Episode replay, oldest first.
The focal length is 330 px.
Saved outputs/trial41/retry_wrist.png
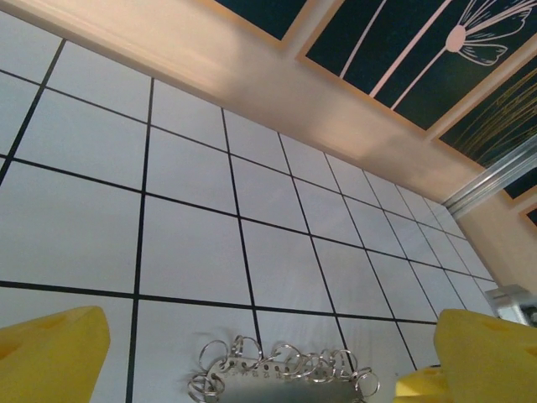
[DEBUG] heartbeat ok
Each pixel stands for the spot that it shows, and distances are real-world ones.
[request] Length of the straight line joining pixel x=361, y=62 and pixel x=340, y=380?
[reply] 42.7 centimetres.
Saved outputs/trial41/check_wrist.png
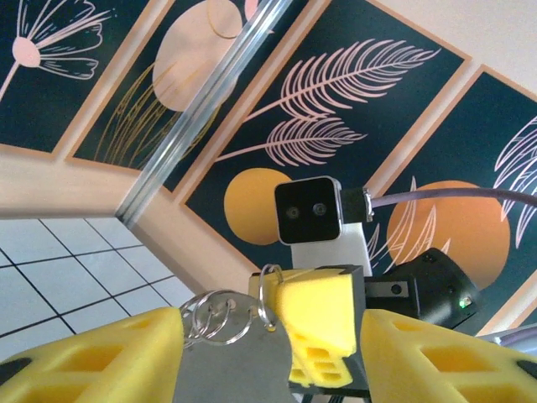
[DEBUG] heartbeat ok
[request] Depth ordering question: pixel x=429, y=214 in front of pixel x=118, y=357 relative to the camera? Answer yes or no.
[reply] No.
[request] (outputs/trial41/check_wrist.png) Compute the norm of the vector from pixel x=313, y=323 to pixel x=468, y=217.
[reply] 65.4 centimetres.
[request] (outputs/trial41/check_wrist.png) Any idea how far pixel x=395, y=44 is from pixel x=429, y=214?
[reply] 36.4 centimetres.
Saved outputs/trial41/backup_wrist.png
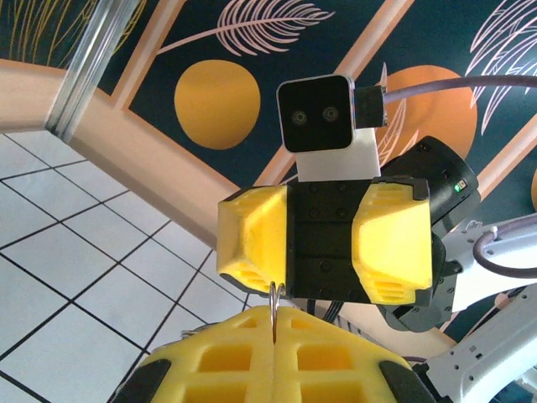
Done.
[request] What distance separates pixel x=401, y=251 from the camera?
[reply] 11.6 centimetres.
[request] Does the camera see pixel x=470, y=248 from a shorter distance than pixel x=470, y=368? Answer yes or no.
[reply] Yes.
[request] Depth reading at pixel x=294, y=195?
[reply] 19.6 centimetres.
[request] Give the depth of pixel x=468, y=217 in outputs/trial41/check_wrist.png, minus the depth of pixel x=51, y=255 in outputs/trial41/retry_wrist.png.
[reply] 43.7 centimetres.
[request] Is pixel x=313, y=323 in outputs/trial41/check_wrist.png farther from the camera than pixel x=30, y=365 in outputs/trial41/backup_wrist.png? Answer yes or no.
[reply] No.
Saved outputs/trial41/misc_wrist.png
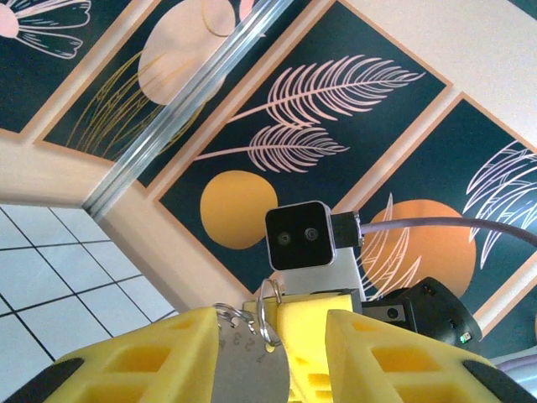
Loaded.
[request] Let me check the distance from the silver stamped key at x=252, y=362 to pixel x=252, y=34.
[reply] 76.8 centimetres.
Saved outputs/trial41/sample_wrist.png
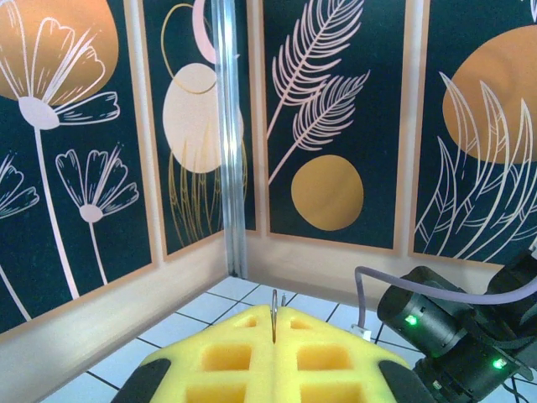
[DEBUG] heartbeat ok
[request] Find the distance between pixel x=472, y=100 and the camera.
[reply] 60.4 centimetres.
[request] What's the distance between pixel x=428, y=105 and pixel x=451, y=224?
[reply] 24.0 centimetres.
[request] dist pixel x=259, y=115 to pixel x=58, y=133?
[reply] 45.0 centimetres.
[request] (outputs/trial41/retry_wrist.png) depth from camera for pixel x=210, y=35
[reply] 42.3 centimetres.
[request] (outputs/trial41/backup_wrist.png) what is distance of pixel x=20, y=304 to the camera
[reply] 33.8 centimetres.
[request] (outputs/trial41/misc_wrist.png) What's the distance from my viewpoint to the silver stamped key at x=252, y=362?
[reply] 11.2 centimetres.
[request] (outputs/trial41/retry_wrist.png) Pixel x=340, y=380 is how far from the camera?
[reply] 28.9 centimetres.
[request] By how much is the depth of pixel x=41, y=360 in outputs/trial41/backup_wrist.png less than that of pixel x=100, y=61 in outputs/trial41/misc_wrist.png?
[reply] 21.8 centimetres.
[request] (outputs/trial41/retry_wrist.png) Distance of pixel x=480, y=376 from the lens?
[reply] 7.6 centimetres.
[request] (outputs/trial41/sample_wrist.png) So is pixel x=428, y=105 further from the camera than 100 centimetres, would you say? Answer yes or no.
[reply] No.
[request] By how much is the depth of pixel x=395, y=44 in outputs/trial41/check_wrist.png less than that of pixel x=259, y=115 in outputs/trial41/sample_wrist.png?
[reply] 12.5 centimetres.
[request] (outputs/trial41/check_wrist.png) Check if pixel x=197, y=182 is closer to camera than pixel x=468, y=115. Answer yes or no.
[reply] No.
